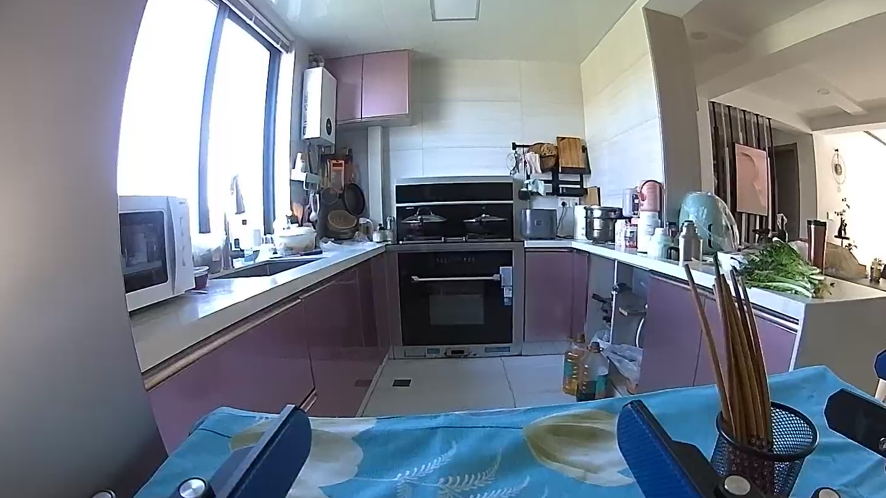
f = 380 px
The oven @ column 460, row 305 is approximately 2.8 ft in width.
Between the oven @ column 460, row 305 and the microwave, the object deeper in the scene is the oven.
